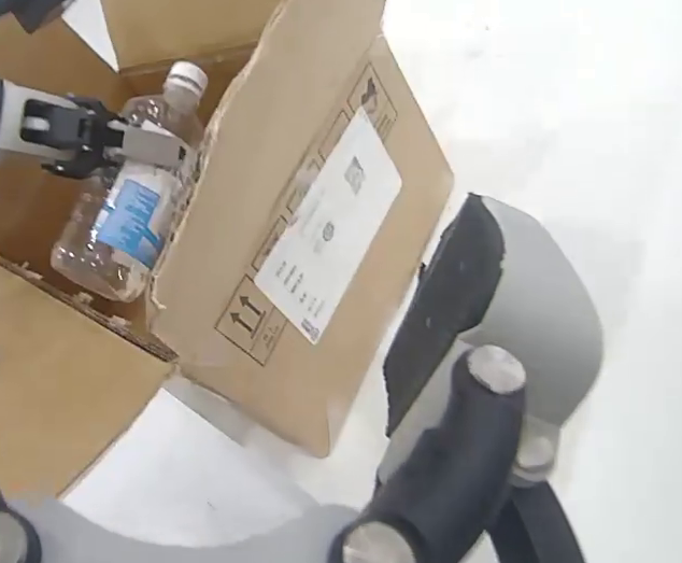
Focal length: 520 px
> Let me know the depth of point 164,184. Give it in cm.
33.2
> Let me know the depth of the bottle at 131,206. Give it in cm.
31.7
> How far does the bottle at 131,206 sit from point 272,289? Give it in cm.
12.3
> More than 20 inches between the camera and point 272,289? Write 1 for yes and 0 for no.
0
